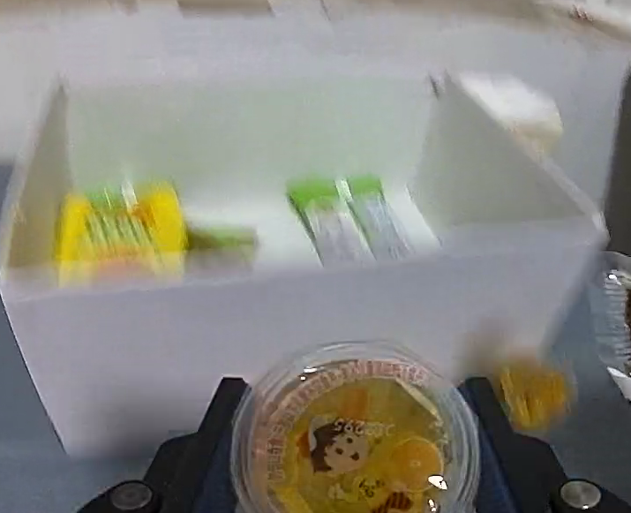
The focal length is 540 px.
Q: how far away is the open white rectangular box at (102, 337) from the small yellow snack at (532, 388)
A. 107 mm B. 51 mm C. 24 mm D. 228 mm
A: D
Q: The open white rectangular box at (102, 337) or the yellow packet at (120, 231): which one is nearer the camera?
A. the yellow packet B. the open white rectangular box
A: B
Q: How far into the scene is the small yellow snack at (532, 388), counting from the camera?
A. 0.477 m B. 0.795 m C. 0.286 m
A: C
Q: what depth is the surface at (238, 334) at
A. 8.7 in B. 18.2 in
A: A
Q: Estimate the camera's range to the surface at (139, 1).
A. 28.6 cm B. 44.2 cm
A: B
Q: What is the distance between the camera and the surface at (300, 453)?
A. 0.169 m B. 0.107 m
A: B
